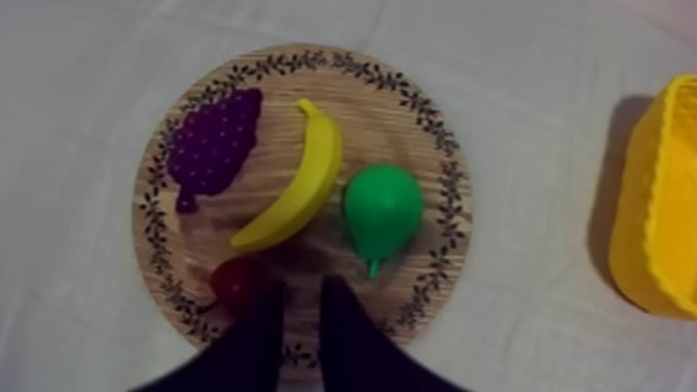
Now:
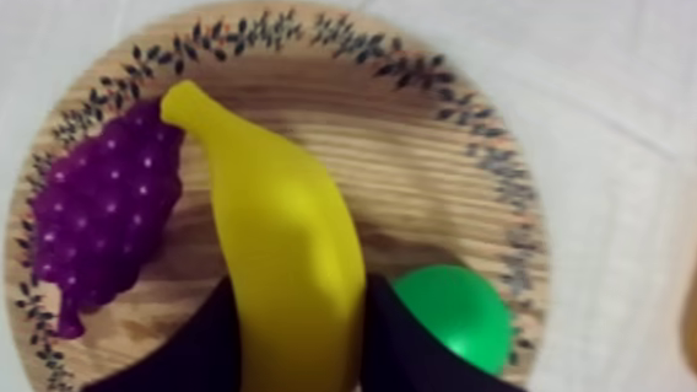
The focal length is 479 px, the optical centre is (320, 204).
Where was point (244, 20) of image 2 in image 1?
[295, 55]
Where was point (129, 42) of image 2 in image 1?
[231, 63]
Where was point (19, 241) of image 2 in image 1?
[149, 168]
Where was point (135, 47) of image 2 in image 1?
[234, 65]
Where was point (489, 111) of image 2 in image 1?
[428, 101]
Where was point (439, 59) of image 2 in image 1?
[400, 74]
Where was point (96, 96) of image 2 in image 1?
[210, 89]
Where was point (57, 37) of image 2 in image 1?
[184, 59]
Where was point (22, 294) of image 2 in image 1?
[145, 200]
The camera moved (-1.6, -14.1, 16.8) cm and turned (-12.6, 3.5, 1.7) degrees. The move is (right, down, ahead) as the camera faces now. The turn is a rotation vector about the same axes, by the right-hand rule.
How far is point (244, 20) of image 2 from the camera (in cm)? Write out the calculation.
In image 1: (295, 55)
Lens distortion: too large to triangulate
Depth ≈ 23.0 cm
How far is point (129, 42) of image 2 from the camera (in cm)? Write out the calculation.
In image 1: (231, 63)
Lens distortion: too large to triangulate
Depth ≈ 23.1 cm
